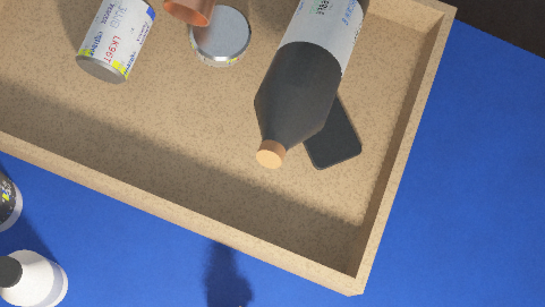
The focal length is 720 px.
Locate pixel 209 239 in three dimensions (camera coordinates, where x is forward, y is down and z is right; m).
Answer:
(0.948, 0.112, -0.083)

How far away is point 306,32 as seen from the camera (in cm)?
88.9

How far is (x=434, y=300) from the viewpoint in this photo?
38.17 inches

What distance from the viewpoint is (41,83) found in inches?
37.91

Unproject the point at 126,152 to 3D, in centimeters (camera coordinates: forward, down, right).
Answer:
(95.7, -0.1, -19.6)

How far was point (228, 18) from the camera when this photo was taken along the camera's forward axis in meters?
0.983

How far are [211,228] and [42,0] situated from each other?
0.415m

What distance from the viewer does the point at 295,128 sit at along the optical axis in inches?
32.35

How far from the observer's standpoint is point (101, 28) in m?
0.918

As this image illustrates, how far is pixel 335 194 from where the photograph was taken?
0.982 meters

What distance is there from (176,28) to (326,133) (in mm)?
256

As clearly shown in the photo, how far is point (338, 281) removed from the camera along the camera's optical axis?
0.883 m

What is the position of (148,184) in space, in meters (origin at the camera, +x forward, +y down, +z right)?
(0.951, 0.041, -0.164)

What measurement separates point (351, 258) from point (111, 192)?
0.319 meters

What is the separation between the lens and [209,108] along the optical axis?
0.986m
